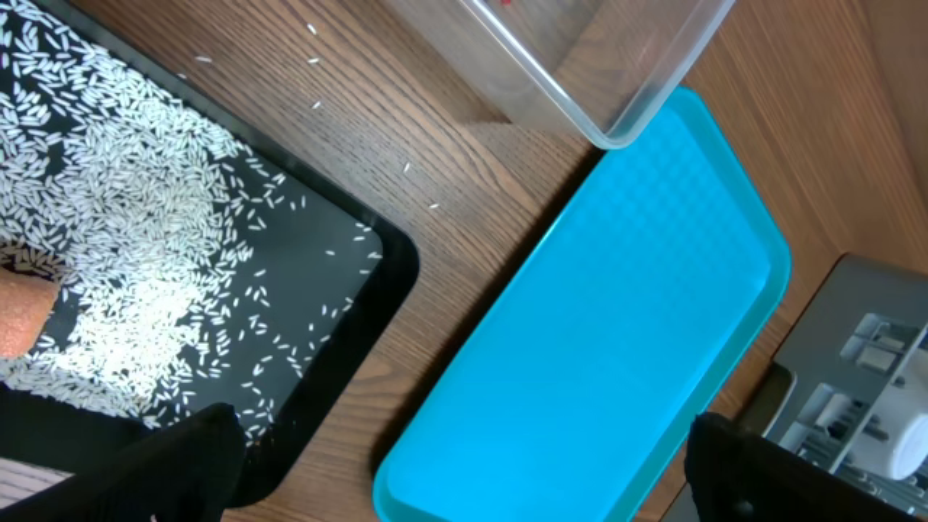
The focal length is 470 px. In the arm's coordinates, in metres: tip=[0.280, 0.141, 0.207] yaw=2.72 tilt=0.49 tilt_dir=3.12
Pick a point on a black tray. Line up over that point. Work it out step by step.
Black tray: pixel (60, 437)
Spot straight below the gripper: (304, 230)
Offset right in the image ≈ -0.129 m
Offset up in the image ≈ -0.092 m
Image right, in the arm's axes = (cos(yaw), sin(yaw)) = (cos(2.72), sin(2.72)) = (-0.912, 0.409)
Image up, in the arm's axes = (-sin(yaw), cos(yaw)) = (-0.409, -0.912)
Move = offset right × image right + offset up × image up = -0.129 × (-0.912, 0.409) + (-0.092) × (-0.409, -0.912) = (0.155, 0.031) m
New position = tip + move = (0.280, 0.141) + (0.155, 0.031) = (0.435, 0.172) m
Length of the move = √(0.155² + 0.031²) = 0.158 m
Lined up already (within 0.02 m)? 0.158 ≥ 0.02, so no
